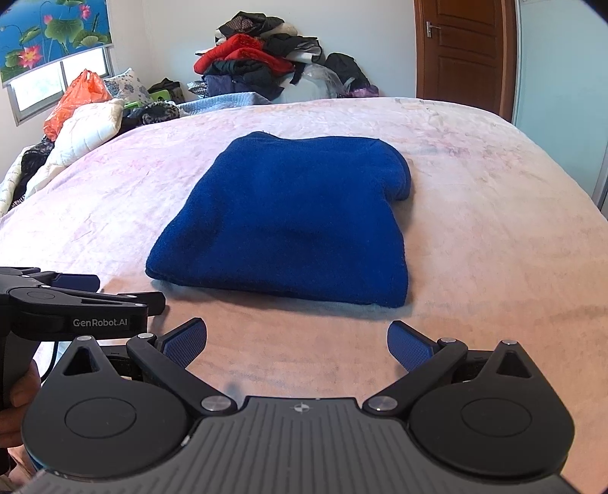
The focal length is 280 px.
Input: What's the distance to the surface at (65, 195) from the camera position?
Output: 45.2 centimeters
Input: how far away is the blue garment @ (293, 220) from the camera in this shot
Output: 22.8 centimeters
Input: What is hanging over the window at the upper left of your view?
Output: A blue floral blind or curtain
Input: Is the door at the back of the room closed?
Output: Yes, it looks closed.
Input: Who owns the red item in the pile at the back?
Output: I can't tell from the photo.
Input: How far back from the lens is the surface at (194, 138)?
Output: 56.0 centimeters
